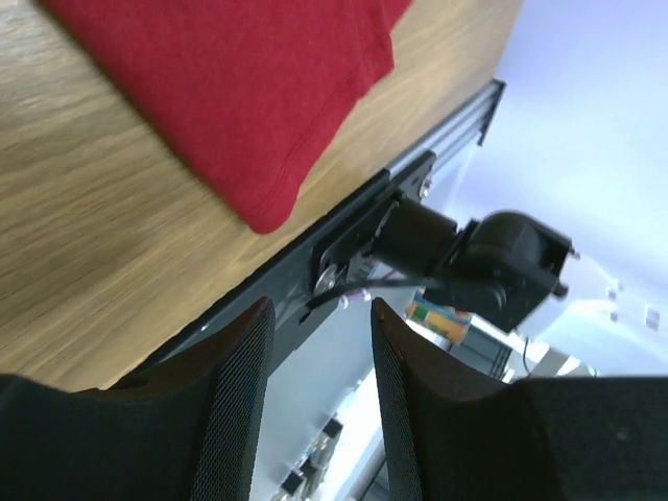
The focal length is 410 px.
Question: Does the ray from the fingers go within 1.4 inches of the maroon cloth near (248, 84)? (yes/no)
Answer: no

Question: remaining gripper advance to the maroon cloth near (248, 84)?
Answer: 64 millimeters

